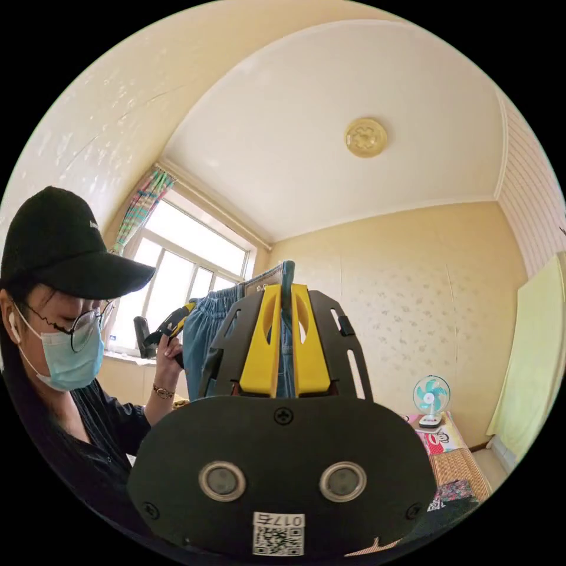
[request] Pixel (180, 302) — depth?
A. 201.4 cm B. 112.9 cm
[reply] A.
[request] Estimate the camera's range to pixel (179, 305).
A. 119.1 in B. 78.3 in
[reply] B.
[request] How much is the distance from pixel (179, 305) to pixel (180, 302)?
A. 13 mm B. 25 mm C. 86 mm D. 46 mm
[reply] D.
